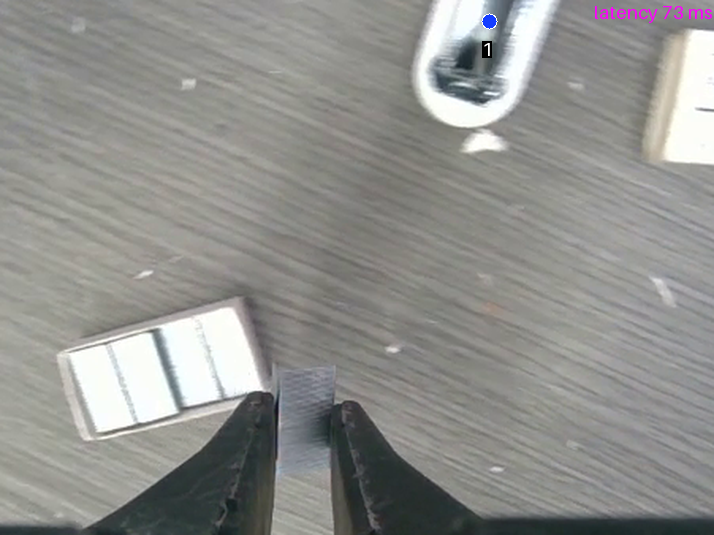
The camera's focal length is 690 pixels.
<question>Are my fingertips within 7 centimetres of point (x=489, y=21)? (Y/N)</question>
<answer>N</answer>
